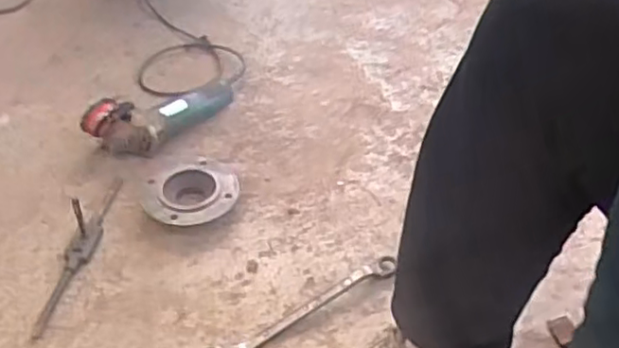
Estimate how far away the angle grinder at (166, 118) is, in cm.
113.8
